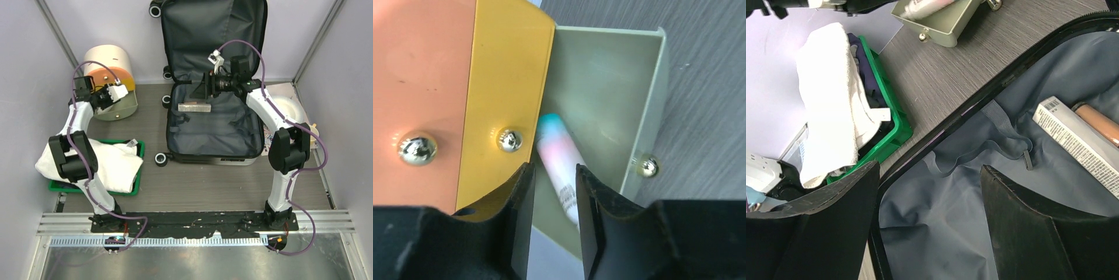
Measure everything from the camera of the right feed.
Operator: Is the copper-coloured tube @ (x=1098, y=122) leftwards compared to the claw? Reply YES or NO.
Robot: NO
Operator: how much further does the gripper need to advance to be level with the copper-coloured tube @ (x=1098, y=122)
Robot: 11.3 centimeters
